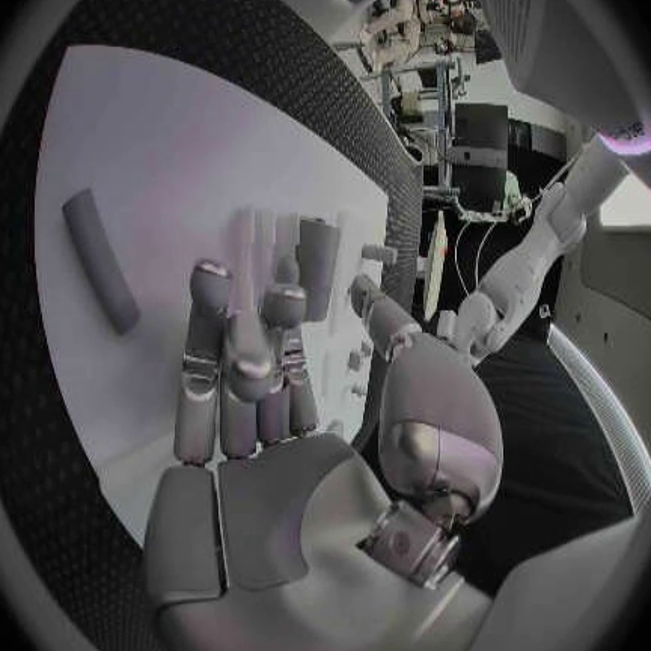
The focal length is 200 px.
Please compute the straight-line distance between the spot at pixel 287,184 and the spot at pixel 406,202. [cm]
37.7 centimetres

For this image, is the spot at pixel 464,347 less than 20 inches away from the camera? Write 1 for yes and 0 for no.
1

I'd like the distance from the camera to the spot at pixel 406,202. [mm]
412 millimetres

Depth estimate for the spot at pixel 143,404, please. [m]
0.082 metres

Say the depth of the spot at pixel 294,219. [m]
0.150 metres

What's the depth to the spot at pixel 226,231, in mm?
107 millimetres

